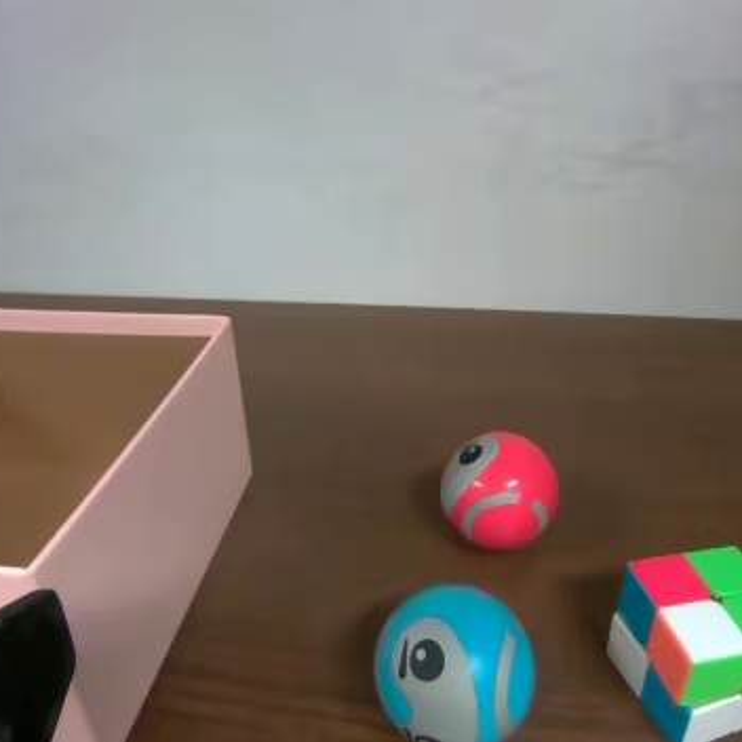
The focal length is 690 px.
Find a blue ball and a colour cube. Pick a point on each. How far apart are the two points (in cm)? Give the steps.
Blue ball: pixel (456, 652), depth ≈ 23.4 cm
Colour cube: pixel (690, 618), depth ≈ 25.2 cm
Gap across the image ≈ 8.8 cm
Depth gap = 25.2 - 23.4 = 1.8 cm
Total distance = sqrt(gap across the image^2 + depth gap^2) = sqrt(8.8^2 + 1.8^2) = 9.0 cm
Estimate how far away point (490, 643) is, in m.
0.24
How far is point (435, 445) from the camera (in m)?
0.44
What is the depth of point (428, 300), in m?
0.64
